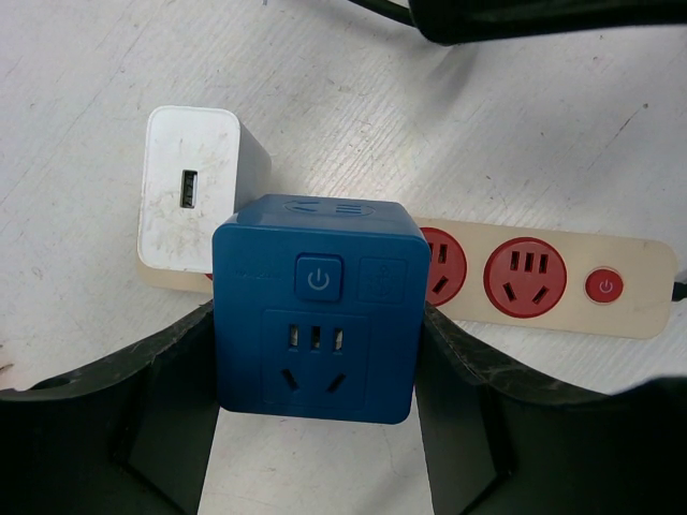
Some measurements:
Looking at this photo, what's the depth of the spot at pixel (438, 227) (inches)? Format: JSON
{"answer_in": 7.6}
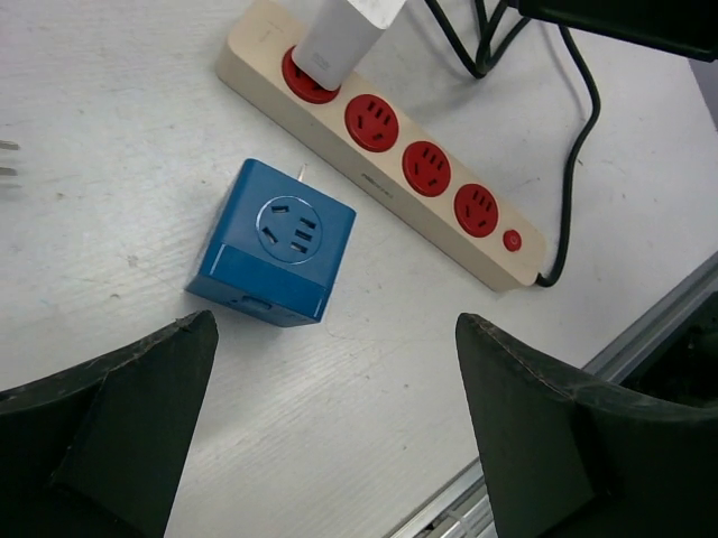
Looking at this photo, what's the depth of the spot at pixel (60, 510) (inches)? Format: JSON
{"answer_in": 2.9}
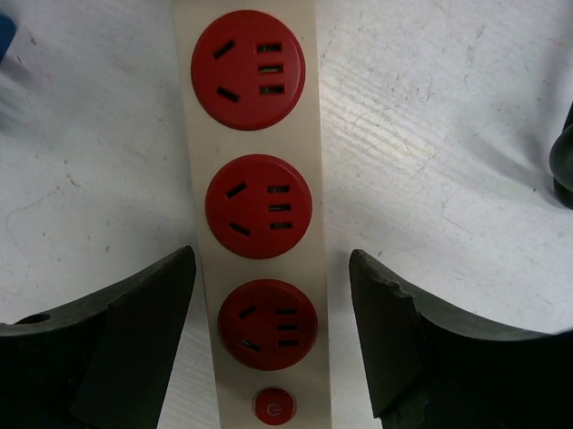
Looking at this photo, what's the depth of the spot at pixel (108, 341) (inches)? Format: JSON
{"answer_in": 3.1}
